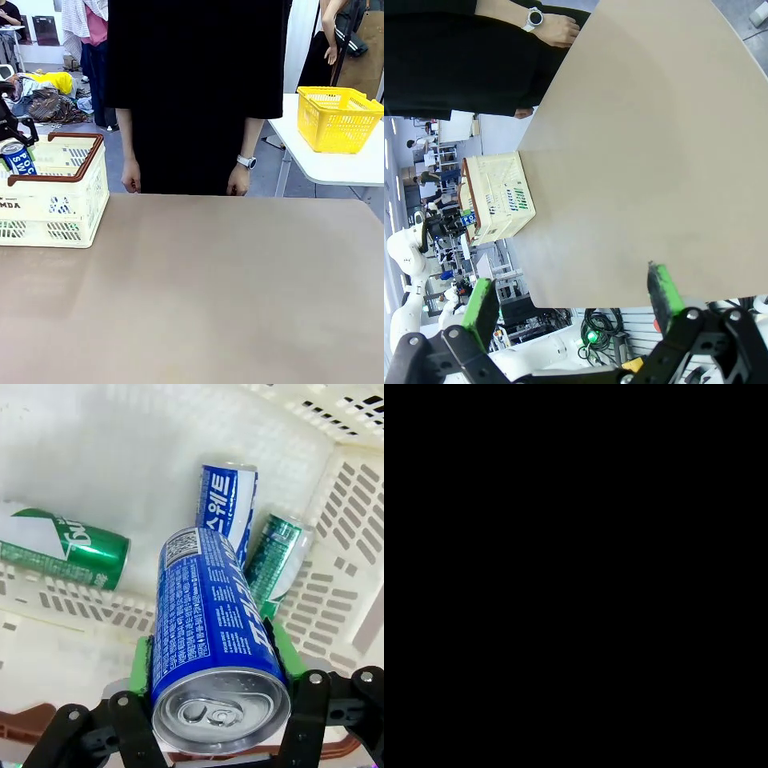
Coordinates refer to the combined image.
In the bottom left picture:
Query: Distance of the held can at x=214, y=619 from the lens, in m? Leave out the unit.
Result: 0.128
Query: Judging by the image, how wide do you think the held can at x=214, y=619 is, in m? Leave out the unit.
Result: 0.046
